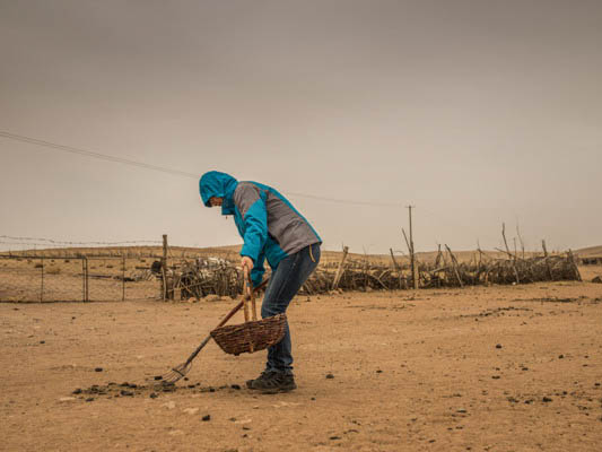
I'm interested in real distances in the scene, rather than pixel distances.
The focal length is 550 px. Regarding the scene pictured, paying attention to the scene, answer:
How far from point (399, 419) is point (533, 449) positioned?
90 cm

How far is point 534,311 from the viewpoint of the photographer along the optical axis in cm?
1094

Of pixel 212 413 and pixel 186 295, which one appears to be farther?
pixel 186 295

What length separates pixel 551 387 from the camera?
14.9 ft

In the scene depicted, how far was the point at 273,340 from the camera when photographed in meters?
4.13

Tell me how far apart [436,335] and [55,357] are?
5154 millimetres

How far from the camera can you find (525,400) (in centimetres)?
412

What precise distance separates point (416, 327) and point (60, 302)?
9.43m

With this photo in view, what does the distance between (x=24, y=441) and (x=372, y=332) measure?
5971 mm

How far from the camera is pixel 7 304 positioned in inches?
513

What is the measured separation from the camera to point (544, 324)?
8.74 m

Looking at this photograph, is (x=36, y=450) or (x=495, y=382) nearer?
(x=36, y=450)

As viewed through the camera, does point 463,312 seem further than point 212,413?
Yes

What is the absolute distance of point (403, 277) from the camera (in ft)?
65.4

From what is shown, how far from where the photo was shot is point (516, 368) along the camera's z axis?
17.7 ft

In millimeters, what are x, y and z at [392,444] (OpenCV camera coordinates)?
(532, 1271, 3186)

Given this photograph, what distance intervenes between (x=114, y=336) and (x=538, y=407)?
659cm

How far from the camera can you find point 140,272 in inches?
1044

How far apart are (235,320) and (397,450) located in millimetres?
7815

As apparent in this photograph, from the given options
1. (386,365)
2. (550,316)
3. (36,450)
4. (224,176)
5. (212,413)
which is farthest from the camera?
(550,316)

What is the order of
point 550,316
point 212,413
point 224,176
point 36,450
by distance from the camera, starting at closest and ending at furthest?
point 36,450, point 212,413, point 224,176, point 550,316

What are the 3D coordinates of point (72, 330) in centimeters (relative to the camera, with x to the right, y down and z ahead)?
(-381, 175, 918)

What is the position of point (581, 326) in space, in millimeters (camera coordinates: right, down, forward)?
(4319, 1543, 8440)
